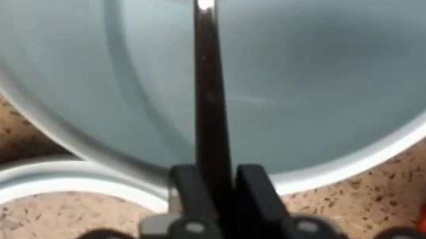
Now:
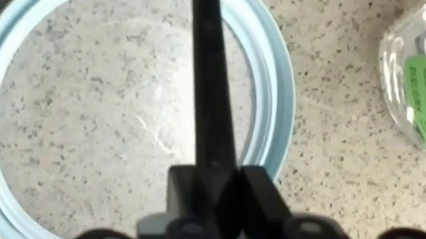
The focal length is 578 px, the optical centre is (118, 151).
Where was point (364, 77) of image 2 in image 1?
out of view
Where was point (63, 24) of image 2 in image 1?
[20, 216]
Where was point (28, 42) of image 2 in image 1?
out of view
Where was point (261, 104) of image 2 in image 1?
out of view
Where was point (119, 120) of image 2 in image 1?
out of view
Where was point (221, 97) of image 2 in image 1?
moved
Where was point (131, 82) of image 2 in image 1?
out of view
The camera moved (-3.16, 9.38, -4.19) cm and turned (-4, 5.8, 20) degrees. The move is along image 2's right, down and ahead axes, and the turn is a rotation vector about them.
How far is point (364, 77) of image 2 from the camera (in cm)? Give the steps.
Same point in image 1: out of view, so can't triangulate
Estimated depth ≈ 36.4 cm
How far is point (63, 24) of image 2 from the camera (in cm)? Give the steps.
Same point in image 1: (20, 216)
Lens distortion: small
Corrected for the turn = (20, 216) rotated by (4, -5.8, -20) degrees = (-18, 217)
Parallax in y = 217 − 24 = 193 px
Pixels from centre = 217 − 151 = 66 px
Depth = (focal length × move down − pixels from centre × move ahead) / parallax = (578 × 9.38 − 66 × (-4.19)) / 193 = (5421.64 − (-276.54)) / 193 = 5698.18 / 193 = 29.5 cm
